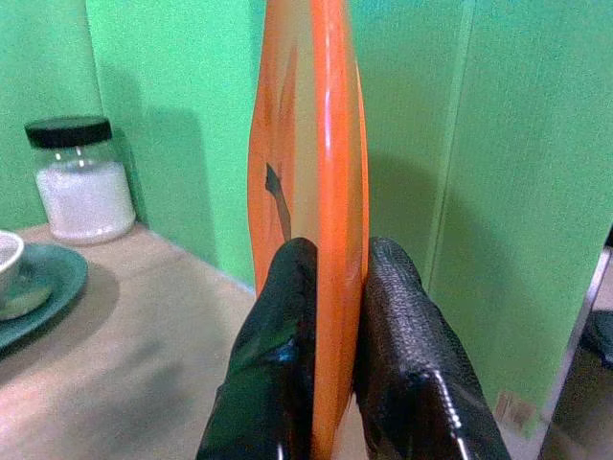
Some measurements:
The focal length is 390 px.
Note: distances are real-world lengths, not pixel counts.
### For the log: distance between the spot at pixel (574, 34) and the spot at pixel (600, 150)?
They're about 5.2 centimetres apart.

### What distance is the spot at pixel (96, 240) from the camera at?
Looks like 51.5 centimetres.

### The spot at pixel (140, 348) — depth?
32.2 centimetres or so.

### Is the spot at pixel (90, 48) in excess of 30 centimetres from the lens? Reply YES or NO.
YES

